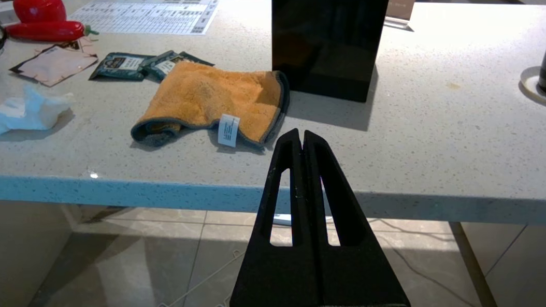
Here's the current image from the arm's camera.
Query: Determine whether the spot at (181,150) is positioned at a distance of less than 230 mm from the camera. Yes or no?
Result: no
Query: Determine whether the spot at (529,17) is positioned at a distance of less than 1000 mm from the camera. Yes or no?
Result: yes
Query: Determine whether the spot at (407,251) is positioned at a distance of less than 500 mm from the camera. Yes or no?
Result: no
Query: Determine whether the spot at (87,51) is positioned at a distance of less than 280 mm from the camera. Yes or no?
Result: no
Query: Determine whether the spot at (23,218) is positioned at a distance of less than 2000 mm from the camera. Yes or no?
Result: yes
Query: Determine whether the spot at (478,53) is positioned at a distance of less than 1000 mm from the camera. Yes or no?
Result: yes
